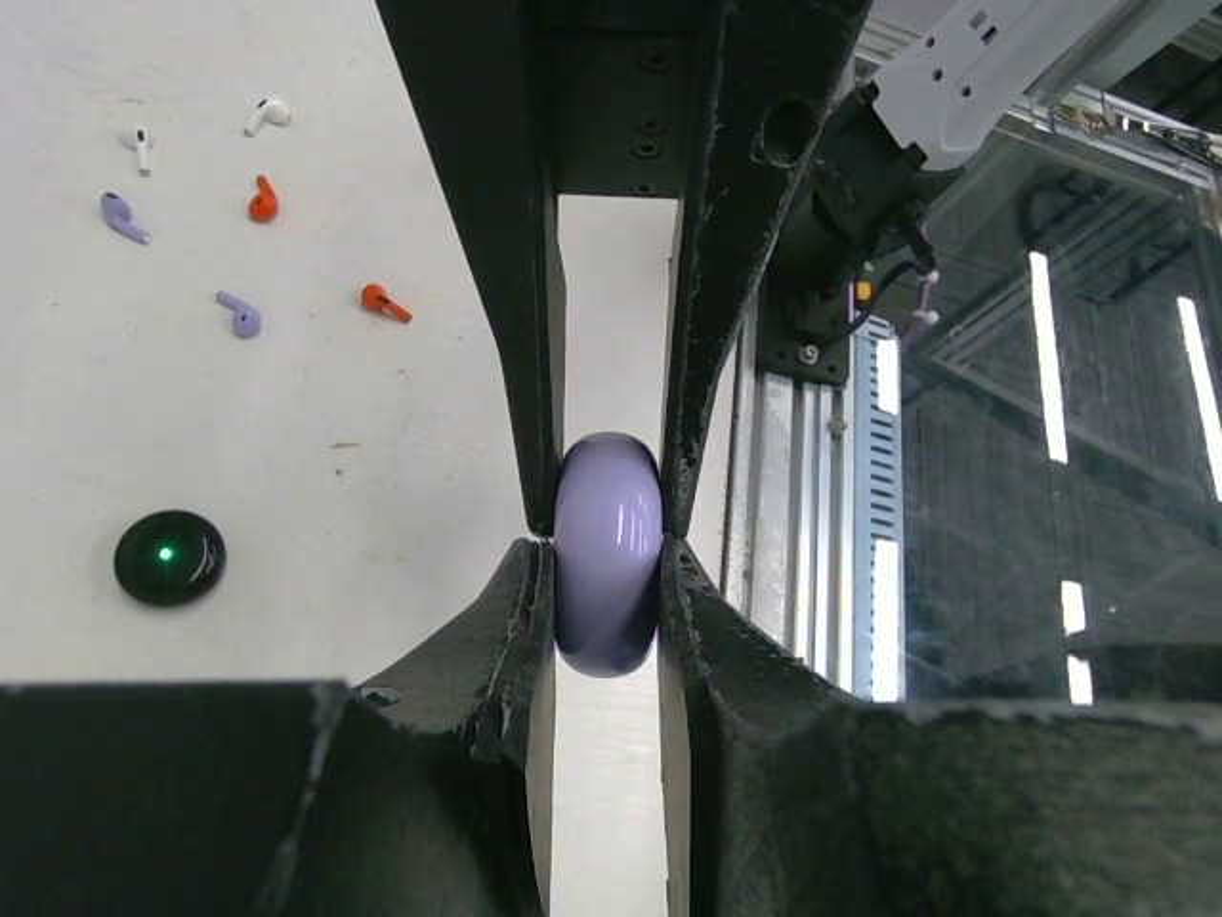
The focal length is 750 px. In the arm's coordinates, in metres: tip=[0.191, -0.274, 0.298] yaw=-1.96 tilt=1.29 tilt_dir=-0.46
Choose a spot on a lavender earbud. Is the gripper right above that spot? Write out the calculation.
Lavender earbud: pixel (117, 211)
Going straight down, the gripper lands at: (612, 556)
Gap right in the image: about -0.233 m
Gap up in the image: about 0.258 m
Image right, in the arm's axes = (cos(yaw), sin(yaw)) = (cos(-1.96), sin(-1.96)) = (-0.379, -0.925)
Image up, in the arm's axes = (-sin(yaw), cos(yaw)) = (0.925, -0.379)
Move = gap right * image right + gap up * image up = -0.233 * (-0.379, -0.925) + 0.258 * (0.925, -0.379) = (0.327, 0.118) m
Goal = tip + move = (0.191, -0.274) + (0.327, 0.118) = (0.518, -0.156) m
Length of the move = sqrt(0.327^2 + 0.118^2) = 0.348 m
Lined up (within 0.02 m)? 0.348 >= 0.02, so no
